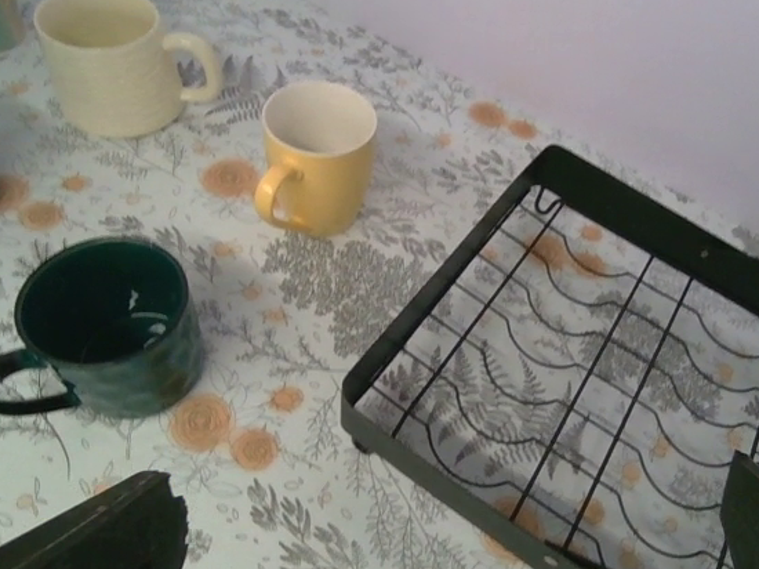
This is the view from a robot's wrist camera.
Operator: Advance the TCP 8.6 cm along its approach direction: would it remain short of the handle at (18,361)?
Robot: yes
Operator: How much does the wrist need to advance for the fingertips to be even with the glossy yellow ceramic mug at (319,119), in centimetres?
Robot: The glossy yellow ceramic mug at (319,119) is 39.6 cm ahead.
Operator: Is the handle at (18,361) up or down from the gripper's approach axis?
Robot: For pointing at the handle at (18,361), the required vertical shift in the end effector's frame is down.
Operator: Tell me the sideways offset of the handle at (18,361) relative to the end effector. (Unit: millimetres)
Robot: I'd say 241 mm to the left.
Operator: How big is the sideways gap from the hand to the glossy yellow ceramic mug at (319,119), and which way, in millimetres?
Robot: I'd say 117 mm to the left.
